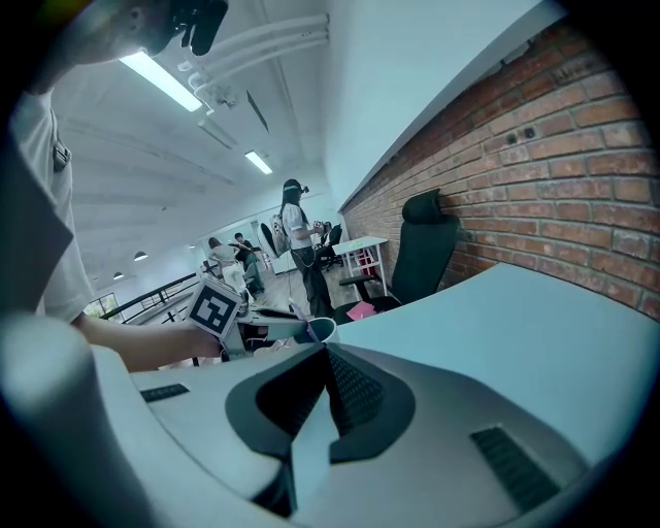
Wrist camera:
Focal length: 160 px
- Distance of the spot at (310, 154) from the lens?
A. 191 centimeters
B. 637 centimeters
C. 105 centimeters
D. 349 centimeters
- D
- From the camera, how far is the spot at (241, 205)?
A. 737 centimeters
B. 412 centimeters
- B
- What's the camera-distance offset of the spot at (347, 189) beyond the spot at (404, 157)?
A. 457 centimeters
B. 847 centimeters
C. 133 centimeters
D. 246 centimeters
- C
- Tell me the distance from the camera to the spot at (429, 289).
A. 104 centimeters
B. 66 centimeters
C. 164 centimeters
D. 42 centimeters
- B
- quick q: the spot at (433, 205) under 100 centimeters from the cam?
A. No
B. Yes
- B
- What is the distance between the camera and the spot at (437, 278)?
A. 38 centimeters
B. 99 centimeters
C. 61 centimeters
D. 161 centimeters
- C
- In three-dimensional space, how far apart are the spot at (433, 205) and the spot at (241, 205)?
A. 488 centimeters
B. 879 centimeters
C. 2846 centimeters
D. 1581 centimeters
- A
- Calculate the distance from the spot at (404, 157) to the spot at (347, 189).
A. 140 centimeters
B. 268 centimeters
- A
